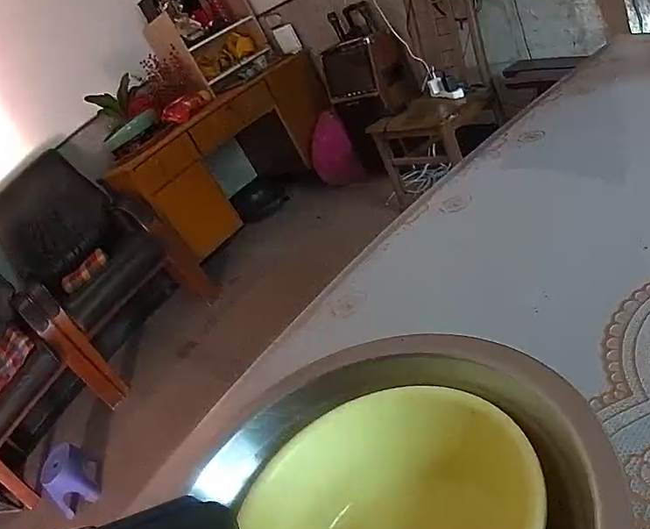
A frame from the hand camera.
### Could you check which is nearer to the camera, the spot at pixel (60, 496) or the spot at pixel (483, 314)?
the spot at pixel (483, 314)

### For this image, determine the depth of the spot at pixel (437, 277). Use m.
0.33 m

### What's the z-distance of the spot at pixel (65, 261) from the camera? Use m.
2.44 m

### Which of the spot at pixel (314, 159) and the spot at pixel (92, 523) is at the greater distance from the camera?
the spot at pixel (314, 159)

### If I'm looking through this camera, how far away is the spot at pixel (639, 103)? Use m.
0.43 m

